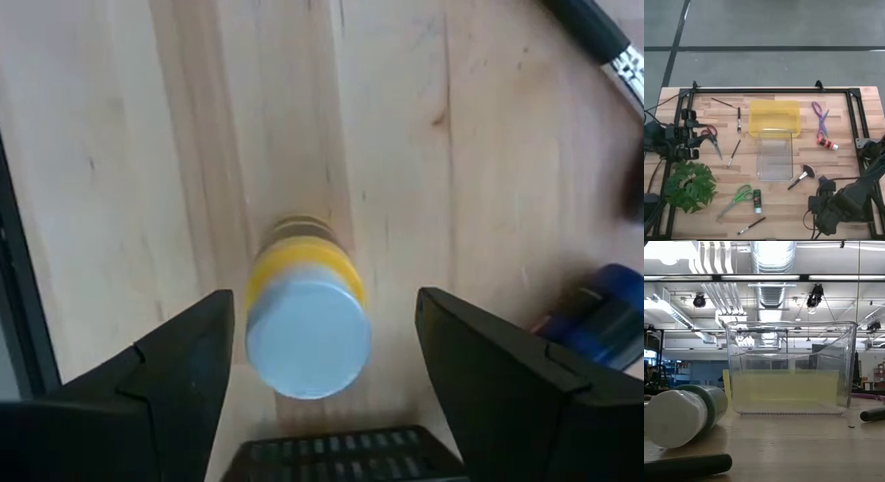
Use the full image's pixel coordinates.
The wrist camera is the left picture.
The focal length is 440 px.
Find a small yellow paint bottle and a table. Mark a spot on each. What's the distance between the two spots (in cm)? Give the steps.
Small yellow paint bottle: at (307, 315), depth ≈ 9.2 cm
Table: at (203, 159), depth ≈ 18.4 cm
Gap in the image plane ≈ 6.4 cm
Depth gap = 18.4 - 9.2 = 9.2 cm
Total distance = √(gap in the image plane² + depth gap²) = √(6.4² + 9.2²) = 11.2 cm
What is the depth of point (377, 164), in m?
0.18
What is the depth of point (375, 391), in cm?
20.5
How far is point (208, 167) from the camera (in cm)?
18.5
